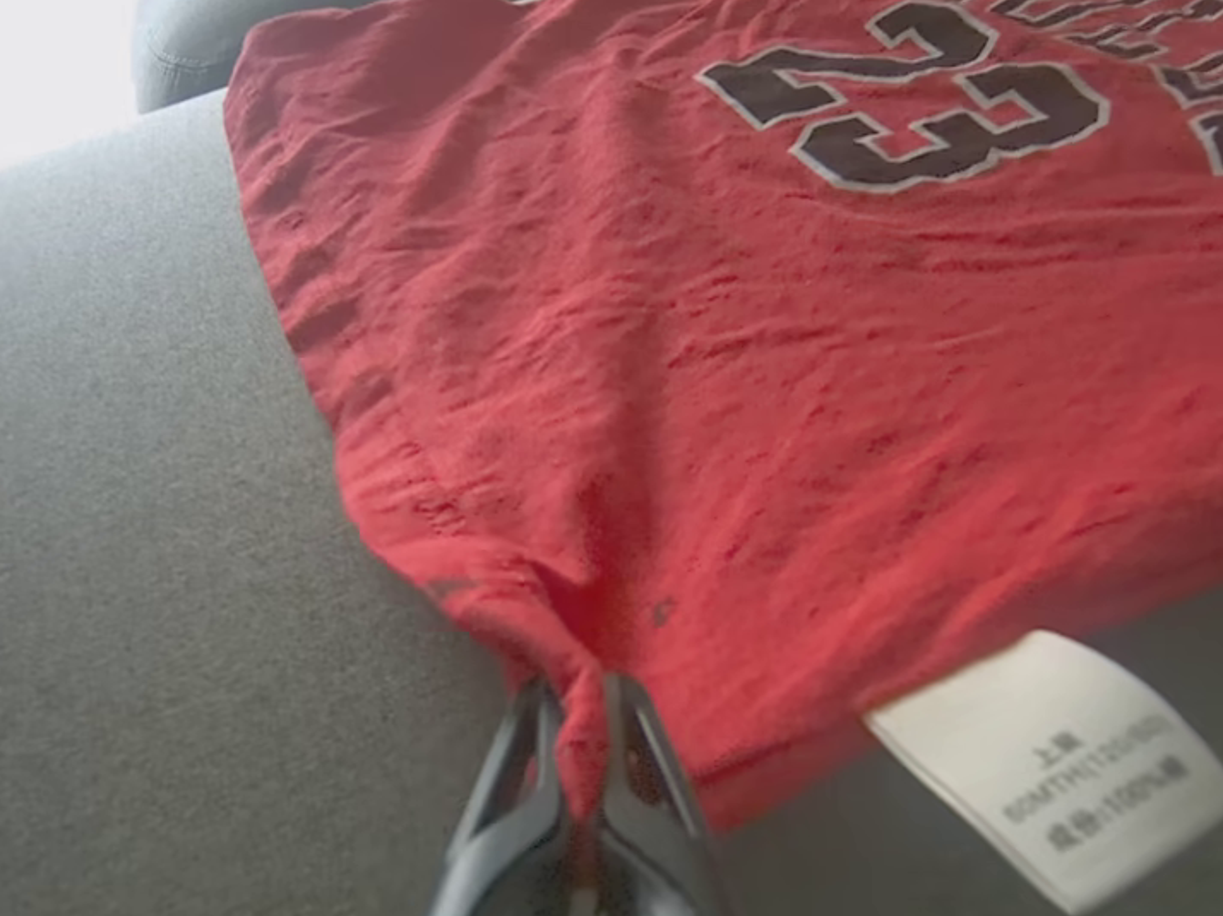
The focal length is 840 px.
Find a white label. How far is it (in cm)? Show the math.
Position in the image: (1055, 773)
Endpoints: (980, 835), (1138, 678)
Span in pixels = sqrt((1138 - 980)**2 + (835 - 678)**2) = 223 px
Physical span ~ 2.6 cm
Distance = focal length * physical span / span in pixels = 840 * 2.6 / 223 = 9.8 cm
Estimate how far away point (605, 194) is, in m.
0.205
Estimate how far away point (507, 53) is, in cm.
25.8
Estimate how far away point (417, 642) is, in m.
0.154
